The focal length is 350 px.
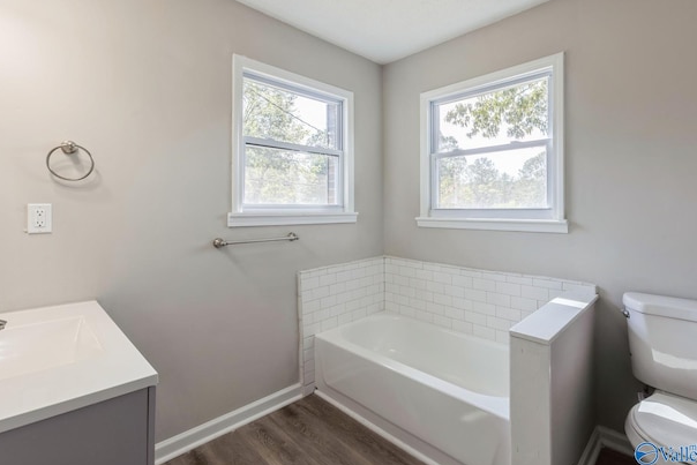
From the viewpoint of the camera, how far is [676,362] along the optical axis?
1.54m

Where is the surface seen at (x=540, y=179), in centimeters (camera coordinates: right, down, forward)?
(121, -34, 218)

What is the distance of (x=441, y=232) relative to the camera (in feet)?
8.69

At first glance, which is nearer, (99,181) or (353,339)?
(99,181)

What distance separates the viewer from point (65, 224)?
62.0 inches

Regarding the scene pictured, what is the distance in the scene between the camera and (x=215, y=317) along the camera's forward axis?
2.06 meters

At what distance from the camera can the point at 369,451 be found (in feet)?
6.38

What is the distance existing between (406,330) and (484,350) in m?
0.64

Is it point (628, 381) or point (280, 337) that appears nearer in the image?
point (628, 381)

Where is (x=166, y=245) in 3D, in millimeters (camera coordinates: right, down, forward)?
(-955, 66, 1862)

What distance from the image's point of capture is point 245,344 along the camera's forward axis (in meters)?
2.20

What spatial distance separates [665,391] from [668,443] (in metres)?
0.46

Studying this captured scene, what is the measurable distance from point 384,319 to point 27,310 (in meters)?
2.17

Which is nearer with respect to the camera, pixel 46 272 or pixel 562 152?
pixel 46 272

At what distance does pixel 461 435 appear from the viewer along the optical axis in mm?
1679

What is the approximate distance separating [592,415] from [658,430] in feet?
2.24

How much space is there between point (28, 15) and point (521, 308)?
9.56 ft

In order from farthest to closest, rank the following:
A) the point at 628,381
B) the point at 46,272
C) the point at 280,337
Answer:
the point at 280,337
the point at 628,381
the point at 46,272

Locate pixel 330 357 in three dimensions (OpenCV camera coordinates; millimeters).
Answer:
(-120, 845, 2390)

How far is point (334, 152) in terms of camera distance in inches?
106

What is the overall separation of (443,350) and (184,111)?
2.30m

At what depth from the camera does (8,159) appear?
144 cm

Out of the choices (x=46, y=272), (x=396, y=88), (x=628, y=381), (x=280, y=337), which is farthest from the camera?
(x=396, y=88)
